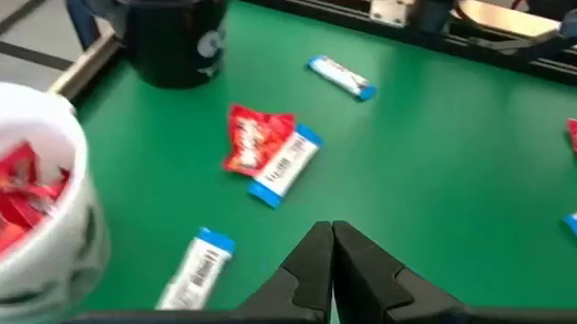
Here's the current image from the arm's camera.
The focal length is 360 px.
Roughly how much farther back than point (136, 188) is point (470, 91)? around 0.134 m
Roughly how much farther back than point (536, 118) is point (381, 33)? around 0.070 m
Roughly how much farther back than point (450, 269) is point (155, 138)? around 0.058 m
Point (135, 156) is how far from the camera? around 0.360 m
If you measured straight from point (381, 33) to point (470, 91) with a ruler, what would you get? around 0.150 m
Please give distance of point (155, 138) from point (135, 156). around 0.028 m
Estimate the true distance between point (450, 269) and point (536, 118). around 0.270 m
